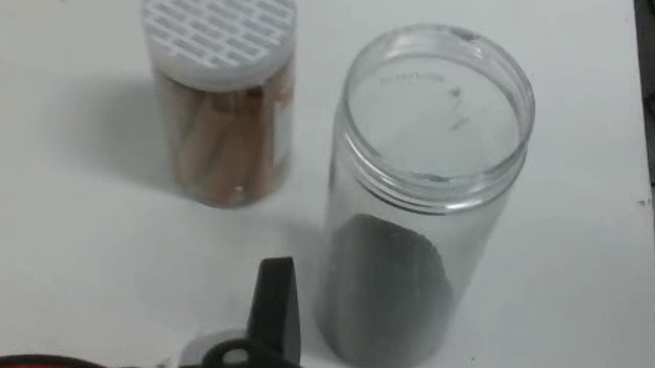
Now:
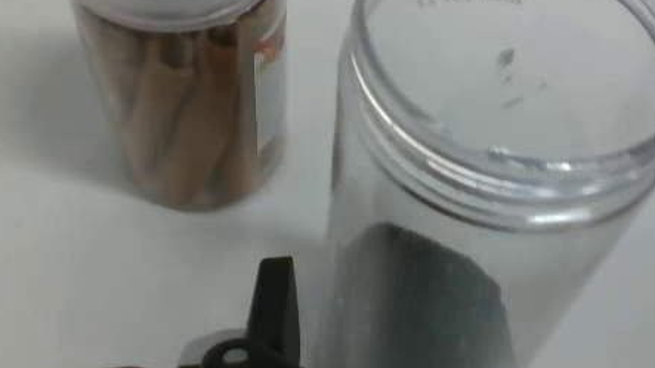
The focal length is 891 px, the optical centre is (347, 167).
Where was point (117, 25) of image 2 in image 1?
[185, 86]
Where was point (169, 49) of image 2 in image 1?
[218, 101]
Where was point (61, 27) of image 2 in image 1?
[125, 73]
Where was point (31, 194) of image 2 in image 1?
[111, 197]
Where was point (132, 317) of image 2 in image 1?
[187, 283]
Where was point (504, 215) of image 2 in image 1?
[433, 206]
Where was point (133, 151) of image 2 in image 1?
[187, 166]
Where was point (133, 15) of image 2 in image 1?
[199, 81]
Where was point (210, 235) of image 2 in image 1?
[240, 226]
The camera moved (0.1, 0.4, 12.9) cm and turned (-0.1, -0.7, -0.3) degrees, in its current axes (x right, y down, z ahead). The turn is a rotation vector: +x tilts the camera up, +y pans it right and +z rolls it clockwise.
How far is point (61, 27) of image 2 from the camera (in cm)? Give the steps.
In image 1: (125, 73)
Lens distortion: small
Without the rotation = (125, 73) rotated by (0.1, 0.7, 0.3) degrees = (137, 71)
Disparity in x = 137 - 61 = 76 px
Pixels from centre = 137 - 347 = -210 px
Depth = (focal length * move right - pixels from centre * move ahead) / disparity = (891 * 0.1 - (-210) * 12.9) / 76 = (89.1 - (-2709)) / 76 = 2798.1 / 76 = 36.8 cm
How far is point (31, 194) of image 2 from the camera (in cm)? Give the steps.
In image 1: (111, 197)
Lens distortion: small
Without the rotation = (111, 197) rotated by (0.1, 0.7, 0.3) degrees = (122, 194)
Disparity in x = 122 - 31 = 91 px
Pixels from centre = 122 - 347 = -225 px
Depth = (focal length * move right - pixels from centre * move ahead) / disparity = (891 * 0.1 - (-225) * 12.9) / 91 = (89.1 - (-2902.5)) / 91 = 2991.6 / 91 = 32.9 cm
